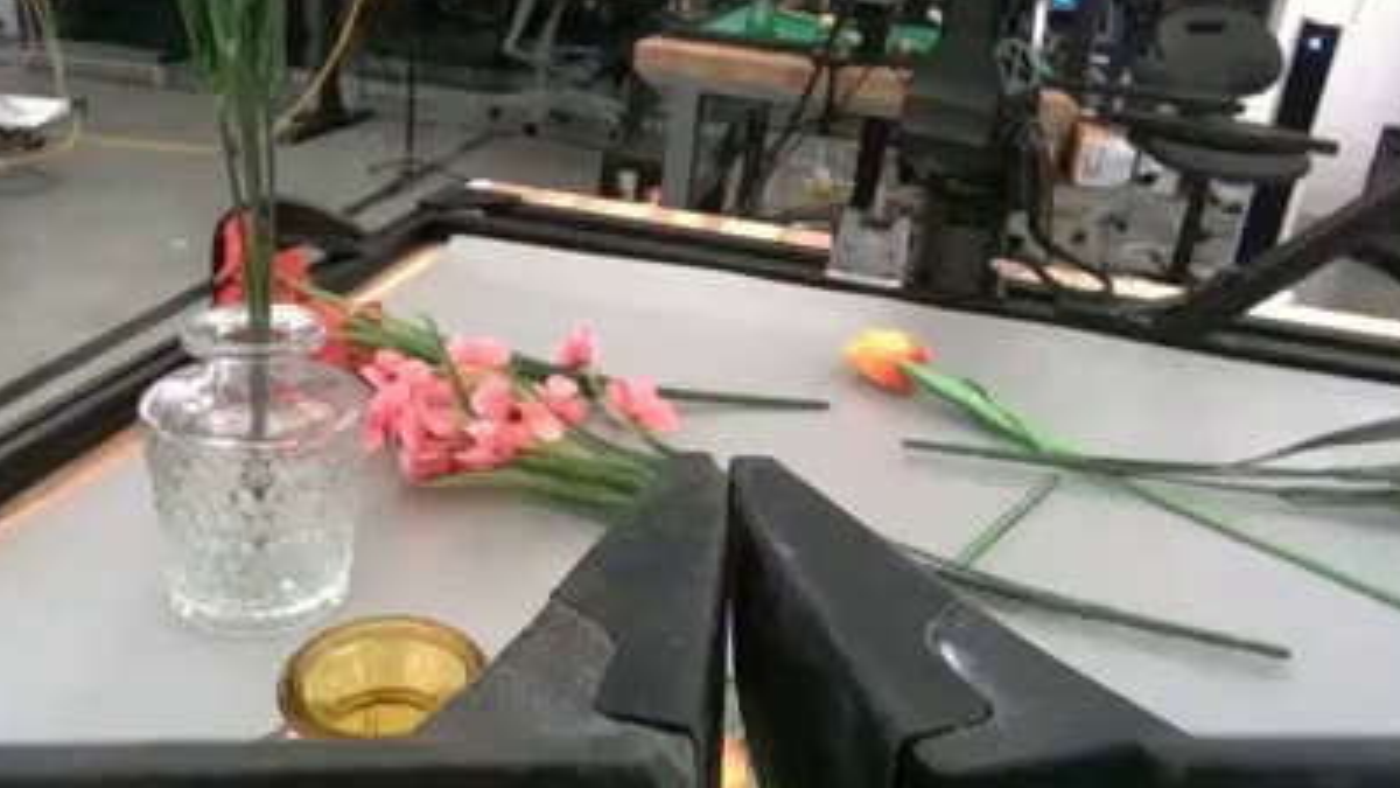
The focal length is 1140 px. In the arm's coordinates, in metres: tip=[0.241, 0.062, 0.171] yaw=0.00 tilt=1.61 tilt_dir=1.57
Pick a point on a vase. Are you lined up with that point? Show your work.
Vase: pixel (246, 488)
Where the gripper would land if lowered straight down: below the image
Error right in the image ≈ -0.115 m
Error up in the image ≈ 0.225 m
Image right, in the arm's axes = (cos(yaw), sin(yaw)) = (cos(0.00), sin(0.00)) = (1.000, 0.000)
Image up, in the arm's axes = (-sin(yaw), cos(yaw)) = (0.000, 1.000)
Move = error right × image right + error up × image up = -0.115 × (1.000, 0.000) + 0.225 × (0.000, 1.000) = (-0.115, 0.225) m
Target = tip + move = (0.241, 0.062) + (-0.115, 0.225) = (0.126, 0.287) m
Length of the move = √((-0.115)² + 0.225²) = 0.253 m
Lined up (within 0.02 m)? 0.253 ≥ 0.02, so no
